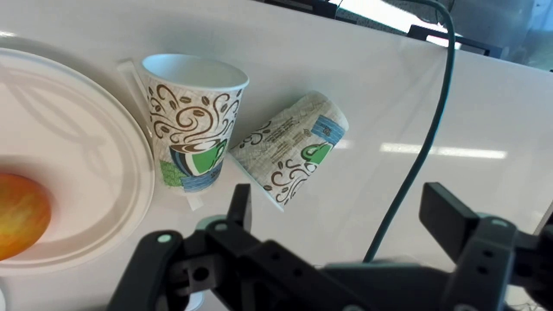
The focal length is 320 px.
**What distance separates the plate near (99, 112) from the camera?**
Approximately 293 mm

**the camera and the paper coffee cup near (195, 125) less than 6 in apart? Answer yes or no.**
No

